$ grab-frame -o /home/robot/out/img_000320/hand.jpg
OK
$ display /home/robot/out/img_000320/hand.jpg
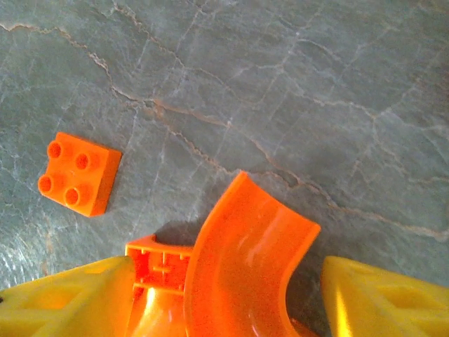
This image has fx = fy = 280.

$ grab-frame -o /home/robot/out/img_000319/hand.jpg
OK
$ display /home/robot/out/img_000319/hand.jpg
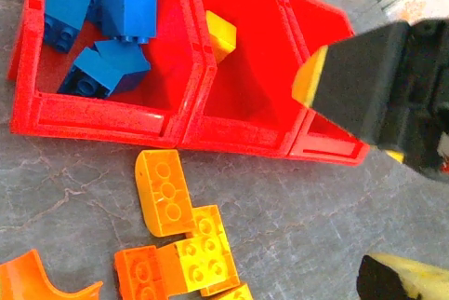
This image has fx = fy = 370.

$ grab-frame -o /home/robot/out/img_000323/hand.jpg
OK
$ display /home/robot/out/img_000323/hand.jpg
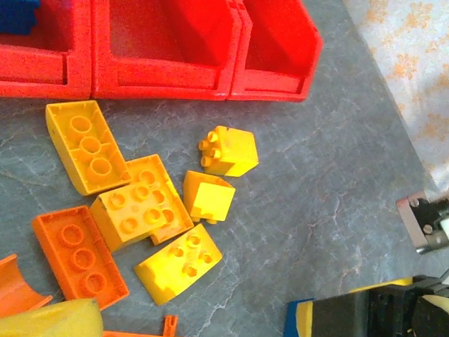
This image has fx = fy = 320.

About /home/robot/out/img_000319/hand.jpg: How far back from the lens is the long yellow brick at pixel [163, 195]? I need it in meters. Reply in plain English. It's 0.266 metres away.
